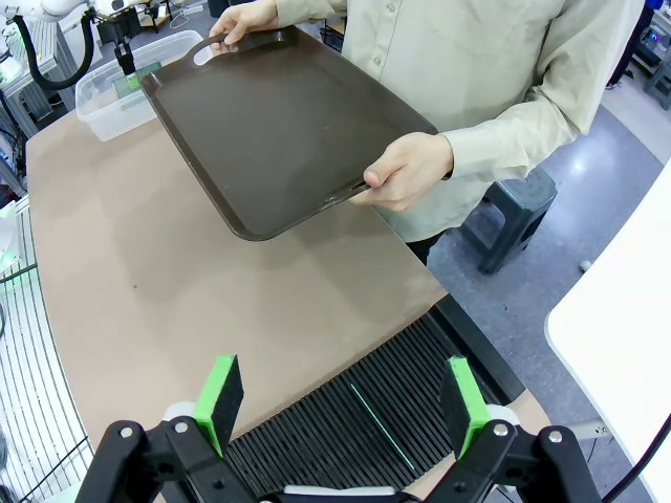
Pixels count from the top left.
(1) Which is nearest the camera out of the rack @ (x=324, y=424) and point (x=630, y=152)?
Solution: The rack @ (x=324, y=424).
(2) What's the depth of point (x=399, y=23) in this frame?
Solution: 47.2 cm.
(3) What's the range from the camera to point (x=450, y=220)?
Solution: 70.8 cm.
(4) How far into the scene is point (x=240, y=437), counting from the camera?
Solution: 44.6 cm.
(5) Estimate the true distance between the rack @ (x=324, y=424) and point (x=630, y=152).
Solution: 279.0 cm.
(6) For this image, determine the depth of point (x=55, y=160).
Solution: 69.2 cm.
